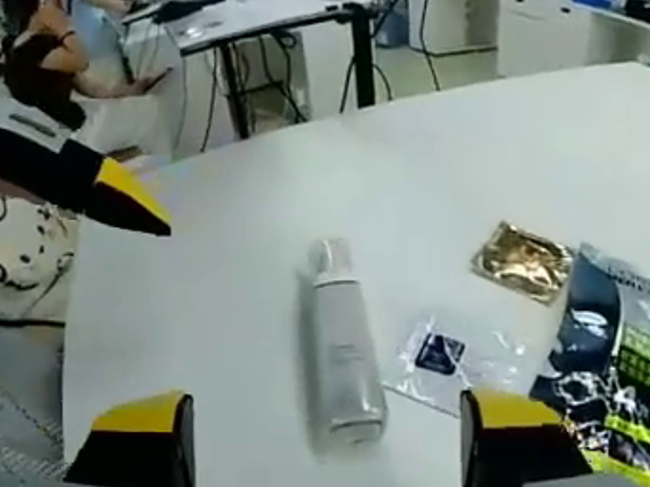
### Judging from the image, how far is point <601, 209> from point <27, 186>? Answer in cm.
Somewhere around 40.7 cm.

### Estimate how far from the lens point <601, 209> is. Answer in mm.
Maybe 286 mm.

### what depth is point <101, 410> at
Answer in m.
Somewhere near 0.195 m.

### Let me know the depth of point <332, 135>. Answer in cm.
43.8 cm.

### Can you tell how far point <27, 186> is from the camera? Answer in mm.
Point <27, 186> sits about 156 mm away.

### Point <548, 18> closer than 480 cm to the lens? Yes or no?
yes

